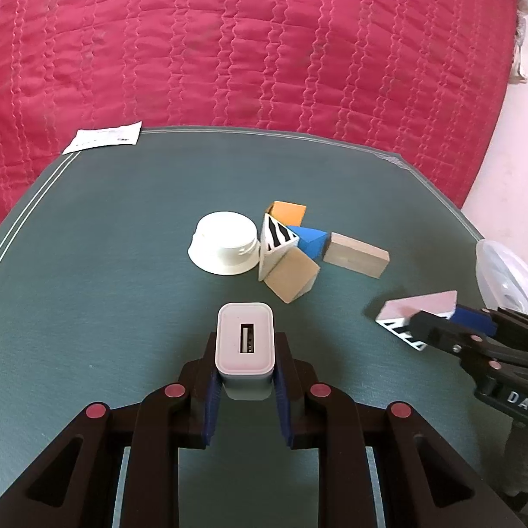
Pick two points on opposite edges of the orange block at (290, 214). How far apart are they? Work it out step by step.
Actual span ≈ 3.4 cm
Edges: (267, 210), (303, 217)
Apparent span = √((303 - 267)² + (217 - 210)²) = 37 px
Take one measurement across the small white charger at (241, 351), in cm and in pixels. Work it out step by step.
Actual span ≈ 2.1 cm
Edges: (215, 351), (274, 351)
Apparent span = 274 - 215 = 59 px
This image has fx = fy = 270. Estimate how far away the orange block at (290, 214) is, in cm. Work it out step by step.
Depth = focal length · actual span / apparent span = 270 · 3.4 / 37 = 24.8 cm
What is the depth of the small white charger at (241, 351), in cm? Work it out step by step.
Depth = focal length · actual span / apparent span = 270 · 2.1 / 59 = 9.6 cm
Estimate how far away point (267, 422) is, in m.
0.141
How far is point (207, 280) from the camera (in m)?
0.212
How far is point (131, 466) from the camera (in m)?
0.044
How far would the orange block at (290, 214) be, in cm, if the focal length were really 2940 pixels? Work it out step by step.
Depth = focal length · actual span / apparent span = 2940 · 3.4 / 37 = 270.2 cm
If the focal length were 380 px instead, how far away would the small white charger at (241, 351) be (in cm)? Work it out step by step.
Depth = focal length · actual span / apparent span = 380 · 2.1 / 59 = 13.5 cm
